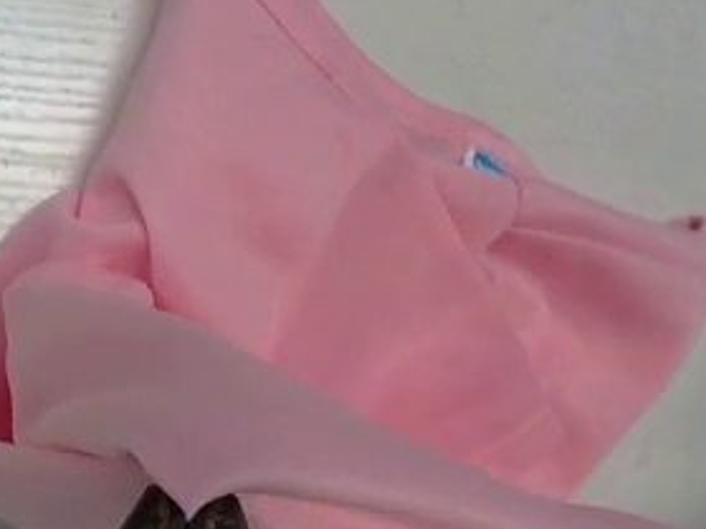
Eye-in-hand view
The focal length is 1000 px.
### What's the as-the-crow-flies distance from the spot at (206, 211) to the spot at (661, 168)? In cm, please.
17.9 cm.

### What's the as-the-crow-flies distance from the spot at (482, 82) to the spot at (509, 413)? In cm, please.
11.2 cm.

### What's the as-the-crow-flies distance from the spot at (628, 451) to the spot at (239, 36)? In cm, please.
21.1 cm.

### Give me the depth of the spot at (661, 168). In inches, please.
15.2 in.

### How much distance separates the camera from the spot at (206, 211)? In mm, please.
300 mm.

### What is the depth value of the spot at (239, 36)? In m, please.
0.309 m.

